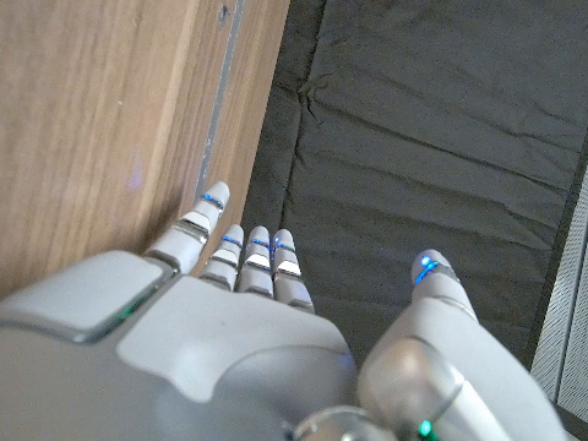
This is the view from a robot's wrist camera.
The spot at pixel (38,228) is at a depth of 92mm.
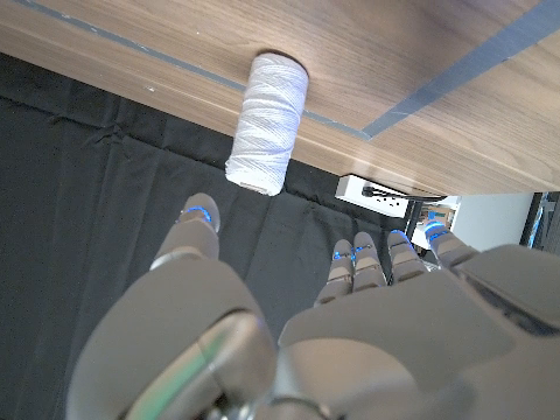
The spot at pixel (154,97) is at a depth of 474mm.
